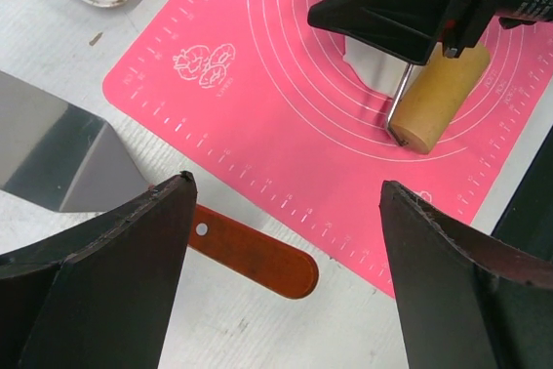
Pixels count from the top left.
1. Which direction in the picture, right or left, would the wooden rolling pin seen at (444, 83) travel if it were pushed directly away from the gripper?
right
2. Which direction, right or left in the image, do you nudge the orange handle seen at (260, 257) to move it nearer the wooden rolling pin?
right
